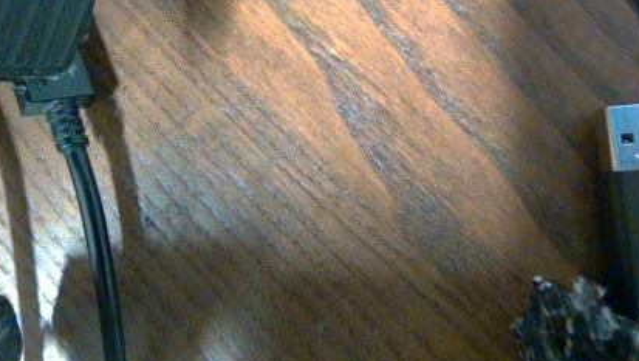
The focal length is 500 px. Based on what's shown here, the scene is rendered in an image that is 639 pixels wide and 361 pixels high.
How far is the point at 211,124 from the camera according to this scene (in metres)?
0.104

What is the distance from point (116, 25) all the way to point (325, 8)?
46 mm

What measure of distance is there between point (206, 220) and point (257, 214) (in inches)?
0.43

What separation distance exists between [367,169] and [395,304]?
0.027 m

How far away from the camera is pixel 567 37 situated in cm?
10.7

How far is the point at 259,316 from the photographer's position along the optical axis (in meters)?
0.103

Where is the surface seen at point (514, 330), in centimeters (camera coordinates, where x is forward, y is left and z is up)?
(10.0, -3.6, -2.8)

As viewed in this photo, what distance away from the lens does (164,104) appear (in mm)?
104

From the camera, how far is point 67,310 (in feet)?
0.334

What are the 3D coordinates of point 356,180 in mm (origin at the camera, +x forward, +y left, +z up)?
(104, -7, 0)

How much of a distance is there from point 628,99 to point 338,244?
0.210ft

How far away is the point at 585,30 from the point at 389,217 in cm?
5.5

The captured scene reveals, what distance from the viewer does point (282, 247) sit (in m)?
0.103

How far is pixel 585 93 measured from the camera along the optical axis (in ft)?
0.349

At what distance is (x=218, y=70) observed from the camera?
0.344ft

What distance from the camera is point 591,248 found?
105 mm

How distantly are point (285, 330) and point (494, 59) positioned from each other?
69mm

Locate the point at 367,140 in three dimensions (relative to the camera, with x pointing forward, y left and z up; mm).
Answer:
(105, -9, 8)
